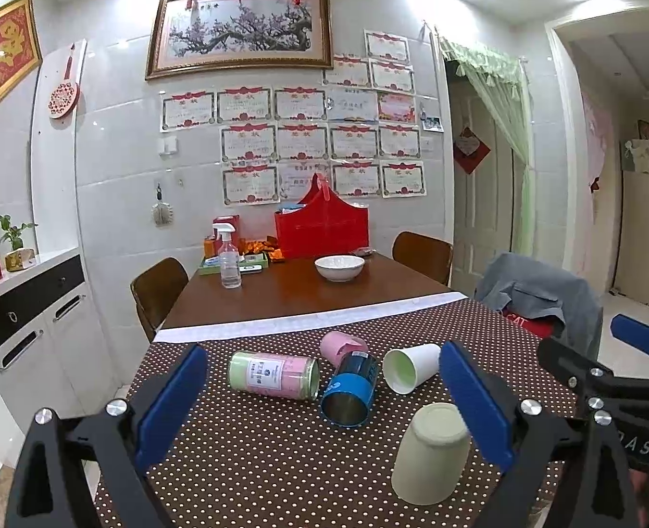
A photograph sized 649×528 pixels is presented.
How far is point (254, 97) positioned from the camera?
1286 mm

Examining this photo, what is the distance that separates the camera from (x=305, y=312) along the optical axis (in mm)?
761

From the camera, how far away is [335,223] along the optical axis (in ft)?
4.365

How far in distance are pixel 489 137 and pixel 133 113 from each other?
2.612 m

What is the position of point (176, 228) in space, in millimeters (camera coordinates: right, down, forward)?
(-735, -174, 1337)

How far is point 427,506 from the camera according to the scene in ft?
0.747

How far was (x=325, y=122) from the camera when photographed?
1.412 metres

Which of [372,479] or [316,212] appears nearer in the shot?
[372,479]

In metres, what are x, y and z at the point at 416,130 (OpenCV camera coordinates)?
(0.537, -0.780, 1.547)

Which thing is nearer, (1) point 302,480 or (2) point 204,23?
(1) point 302,480

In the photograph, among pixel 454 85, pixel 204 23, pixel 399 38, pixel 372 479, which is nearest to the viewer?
pixel 372 479

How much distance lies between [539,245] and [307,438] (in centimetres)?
248.8

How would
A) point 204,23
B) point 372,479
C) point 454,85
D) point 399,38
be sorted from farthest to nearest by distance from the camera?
point 454,85 → point 399,38 → point 204,23 → point 372,479

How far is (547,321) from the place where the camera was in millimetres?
685

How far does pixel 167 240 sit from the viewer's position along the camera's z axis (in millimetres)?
1336

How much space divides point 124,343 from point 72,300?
43.4cm

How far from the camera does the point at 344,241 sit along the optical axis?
1368mm

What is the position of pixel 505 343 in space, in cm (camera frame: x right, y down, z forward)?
(38.3, 16.7, 52.4)

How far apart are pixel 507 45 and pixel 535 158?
1.000 metres

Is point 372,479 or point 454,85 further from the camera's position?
point 454,85

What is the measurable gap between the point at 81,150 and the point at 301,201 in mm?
1269

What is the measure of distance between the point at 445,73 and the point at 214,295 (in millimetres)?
1913

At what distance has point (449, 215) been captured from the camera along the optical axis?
1737 millimetres
